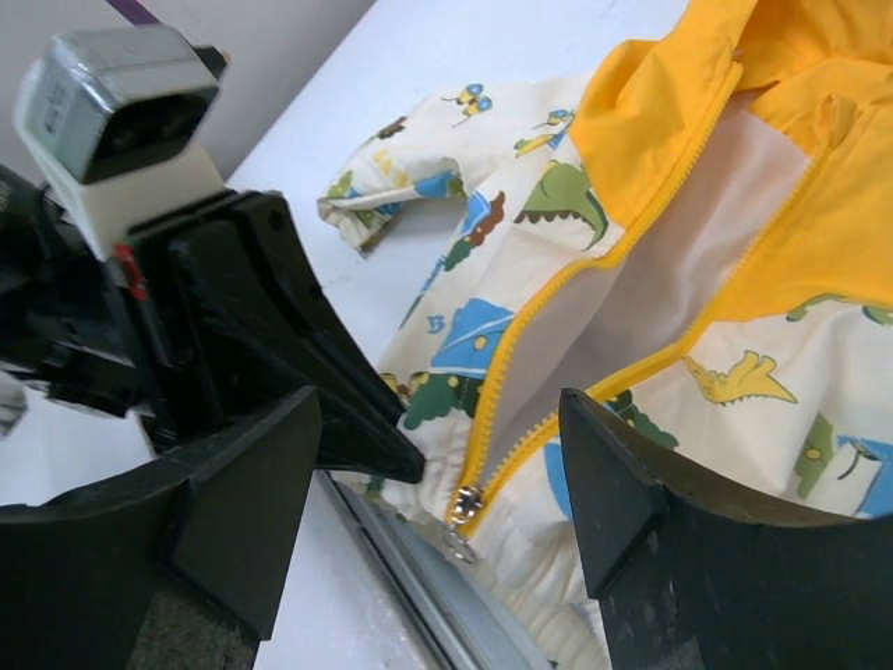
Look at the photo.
Euclidean distance to the metal slider near (466,501) from fingertips ... 7.3 cm.
